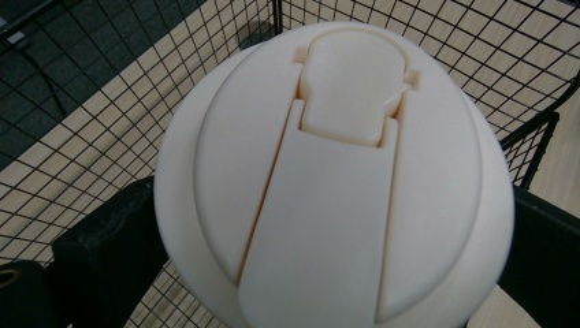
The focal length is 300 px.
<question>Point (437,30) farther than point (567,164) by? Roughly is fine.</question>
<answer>Roughly 3 inches.</answer>
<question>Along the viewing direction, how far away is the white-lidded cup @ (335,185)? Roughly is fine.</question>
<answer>I'd say 2 inches.</answer>
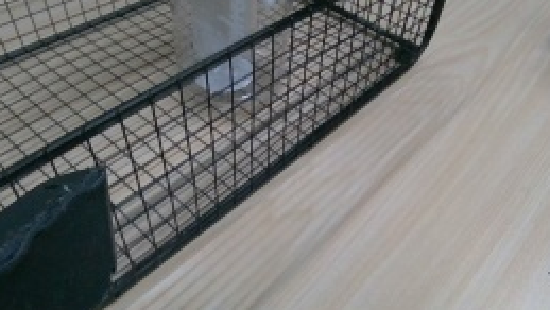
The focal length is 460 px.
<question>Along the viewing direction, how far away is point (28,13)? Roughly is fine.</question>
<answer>I'd say 15 inches.</answer>
